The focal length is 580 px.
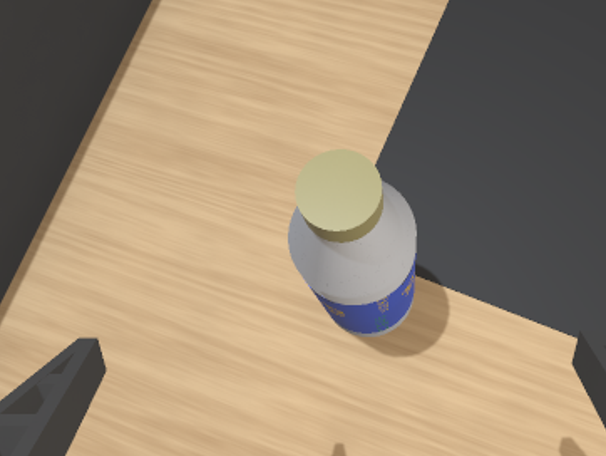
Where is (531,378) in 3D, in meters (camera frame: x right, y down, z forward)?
(0.130, 0.085, 0.318)

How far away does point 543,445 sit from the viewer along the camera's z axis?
0.306 meters

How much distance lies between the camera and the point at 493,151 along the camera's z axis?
365mm

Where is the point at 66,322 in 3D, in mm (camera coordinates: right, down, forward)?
(-150, 61, 379)

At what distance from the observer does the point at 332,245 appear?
215 millimetres

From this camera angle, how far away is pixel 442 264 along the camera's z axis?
347 mm

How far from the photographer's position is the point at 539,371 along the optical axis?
31.9cm

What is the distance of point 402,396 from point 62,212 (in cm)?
25.5

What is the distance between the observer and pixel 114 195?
0.403 metres

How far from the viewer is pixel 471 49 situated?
0.391 meters

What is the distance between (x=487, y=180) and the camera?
36.0 cm

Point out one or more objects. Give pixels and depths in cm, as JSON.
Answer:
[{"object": "bottle", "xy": [352, 252], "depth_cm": 21.6}]

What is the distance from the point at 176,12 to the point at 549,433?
1.236ft
